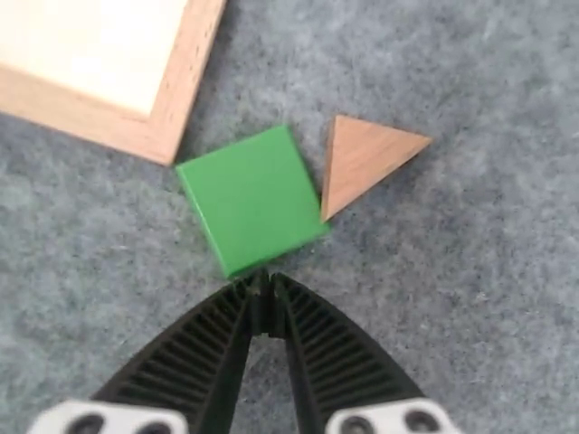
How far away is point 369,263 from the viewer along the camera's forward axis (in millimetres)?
136

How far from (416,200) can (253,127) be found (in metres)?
0.060

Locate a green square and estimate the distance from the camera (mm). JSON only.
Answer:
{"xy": [251, 200], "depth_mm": 119}

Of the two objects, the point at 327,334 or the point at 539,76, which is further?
the point at 539,76

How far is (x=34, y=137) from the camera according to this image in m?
0.114

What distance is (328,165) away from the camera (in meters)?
0.126

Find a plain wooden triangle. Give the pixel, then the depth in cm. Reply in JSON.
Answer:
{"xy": [362, 154], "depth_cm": 12.6}

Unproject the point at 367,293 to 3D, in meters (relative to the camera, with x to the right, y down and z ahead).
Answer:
(0.023, 0.025, 0.136)

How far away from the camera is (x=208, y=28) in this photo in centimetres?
11.4

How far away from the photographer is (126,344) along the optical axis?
0.398 feet

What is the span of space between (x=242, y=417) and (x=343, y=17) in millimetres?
132

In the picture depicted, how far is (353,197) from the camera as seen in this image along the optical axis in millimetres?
125

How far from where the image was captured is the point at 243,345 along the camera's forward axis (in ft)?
0.351

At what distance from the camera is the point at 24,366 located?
116 millimetres

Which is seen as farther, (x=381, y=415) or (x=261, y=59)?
(x=261, y=59)

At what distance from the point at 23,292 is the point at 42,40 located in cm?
7.0

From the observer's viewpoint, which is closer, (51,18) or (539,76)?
(51,18)

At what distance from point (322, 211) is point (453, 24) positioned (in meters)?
0.080

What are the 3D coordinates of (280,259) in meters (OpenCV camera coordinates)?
(-0.006, 0.013, 0.130)
